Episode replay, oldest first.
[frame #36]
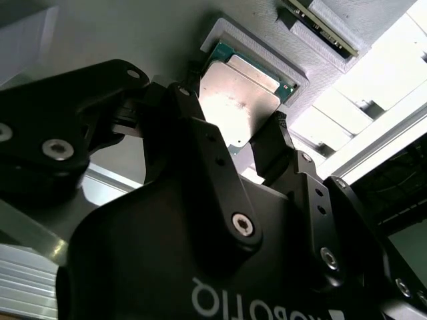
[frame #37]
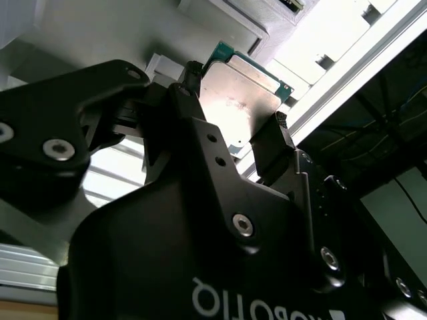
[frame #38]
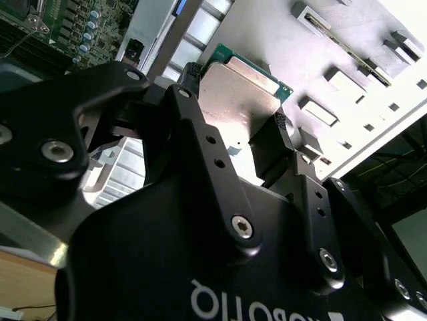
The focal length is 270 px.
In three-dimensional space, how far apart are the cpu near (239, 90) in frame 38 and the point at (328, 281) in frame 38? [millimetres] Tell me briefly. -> Somewhere around 104 millimeters.
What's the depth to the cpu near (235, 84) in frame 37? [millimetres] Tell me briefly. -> About 145 millimeters from the camera.
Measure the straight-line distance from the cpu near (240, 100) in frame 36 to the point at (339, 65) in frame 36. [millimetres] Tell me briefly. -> Just about 51 millimeters.
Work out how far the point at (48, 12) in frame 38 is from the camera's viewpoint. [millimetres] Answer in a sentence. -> The depth is 282 millimeters.
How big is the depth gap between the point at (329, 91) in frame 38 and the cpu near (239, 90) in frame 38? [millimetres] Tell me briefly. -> About 198 millimeters.
